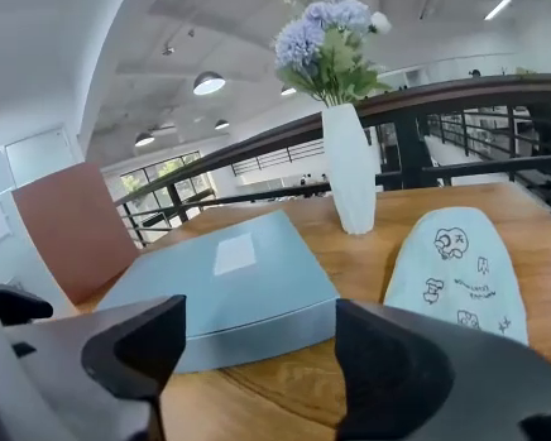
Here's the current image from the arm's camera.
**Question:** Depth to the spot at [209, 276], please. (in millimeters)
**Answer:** 227 mm.

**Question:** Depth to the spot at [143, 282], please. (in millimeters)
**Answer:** 249 mm.

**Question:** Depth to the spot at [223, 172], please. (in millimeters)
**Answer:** 7866 mm.

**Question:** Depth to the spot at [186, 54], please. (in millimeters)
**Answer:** 2866 mm.

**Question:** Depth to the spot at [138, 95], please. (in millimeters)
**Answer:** 3336 mm.

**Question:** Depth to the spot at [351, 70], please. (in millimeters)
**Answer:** 196 mm.

